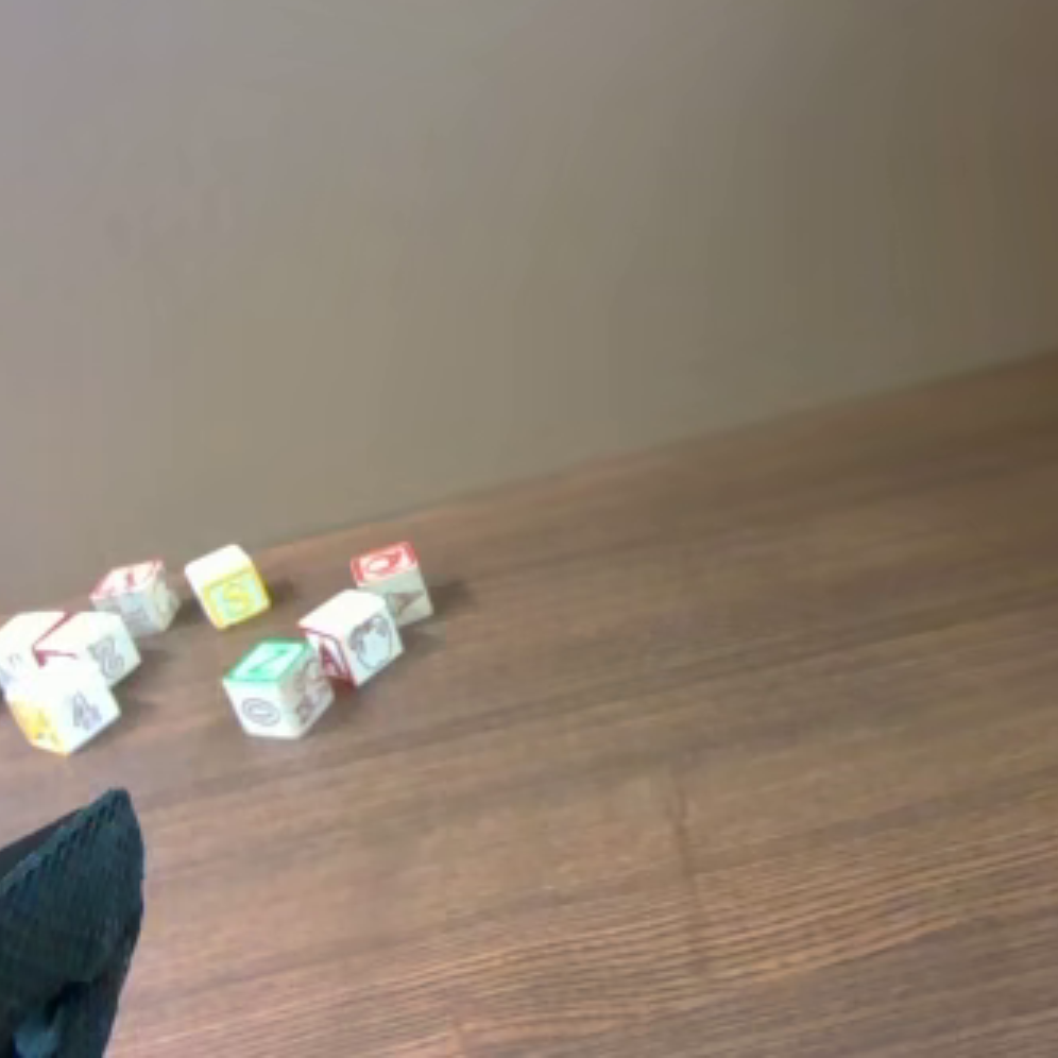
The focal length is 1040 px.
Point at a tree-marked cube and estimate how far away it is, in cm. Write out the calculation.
Pixel: (278, 693)
Edge pixels: (255, 645), (300, 733)
Apparent size = √((300 − 255)² + (733 − 645)²) = 99 px
Real size ≈ 4.3 cm
Distance from the camera = focal length × real size ÷ apparent size = 1040 × 4.3 ÷ 99 = 45.2 cm
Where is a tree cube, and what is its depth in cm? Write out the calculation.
Pixel: (384, 568)
Edge pixels: (379, 549), (404, 624)
Apparent size = √((404 − 379)² + (624 − 549)²) = 79 px
Real size ≈ 3.8 cm
Distance from the camera = focal length × real size ÷ apparent size = 1040 × 3.8 ÷ 79 = 50.0 cm
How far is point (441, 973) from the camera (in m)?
0.315
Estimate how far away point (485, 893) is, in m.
0.340
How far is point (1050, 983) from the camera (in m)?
0.273
